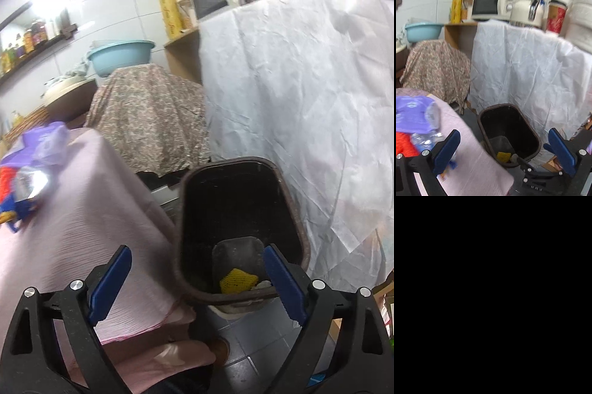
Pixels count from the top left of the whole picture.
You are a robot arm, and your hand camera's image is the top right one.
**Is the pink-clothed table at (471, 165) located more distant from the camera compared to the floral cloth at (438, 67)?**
No.

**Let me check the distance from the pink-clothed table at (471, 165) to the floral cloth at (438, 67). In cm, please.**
71.0 cm.

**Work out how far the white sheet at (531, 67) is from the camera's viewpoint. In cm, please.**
43.1 cm.

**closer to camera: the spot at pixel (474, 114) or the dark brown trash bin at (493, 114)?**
The dark brown trash bin at (493, 114).

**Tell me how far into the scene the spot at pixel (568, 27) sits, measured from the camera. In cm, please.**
29.6 cm.

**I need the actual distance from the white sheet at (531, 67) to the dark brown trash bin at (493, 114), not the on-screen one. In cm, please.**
29.0 cm.

